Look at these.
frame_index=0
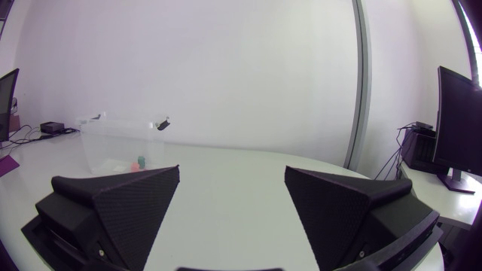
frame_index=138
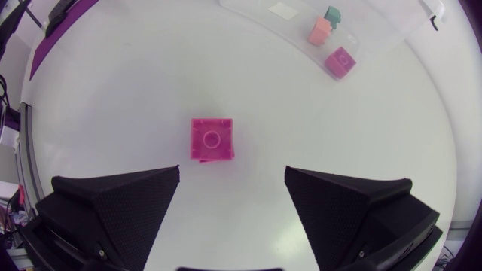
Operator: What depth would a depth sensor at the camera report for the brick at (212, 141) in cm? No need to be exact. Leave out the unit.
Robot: 14
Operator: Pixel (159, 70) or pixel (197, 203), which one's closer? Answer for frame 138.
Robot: pixel (197, 203)
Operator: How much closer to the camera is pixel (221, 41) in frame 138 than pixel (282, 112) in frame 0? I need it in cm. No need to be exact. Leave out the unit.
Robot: 59
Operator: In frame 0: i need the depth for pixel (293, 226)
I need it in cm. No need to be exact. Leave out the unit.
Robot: 31
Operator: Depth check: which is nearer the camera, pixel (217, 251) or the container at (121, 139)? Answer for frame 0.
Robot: pixel (217, 251)
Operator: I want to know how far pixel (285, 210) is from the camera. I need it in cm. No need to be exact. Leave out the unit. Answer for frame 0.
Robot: 37
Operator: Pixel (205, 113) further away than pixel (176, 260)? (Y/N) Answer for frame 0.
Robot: Y.
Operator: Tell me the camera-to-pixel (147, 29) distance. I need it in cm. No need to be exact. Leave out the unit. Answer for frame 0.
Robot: 69
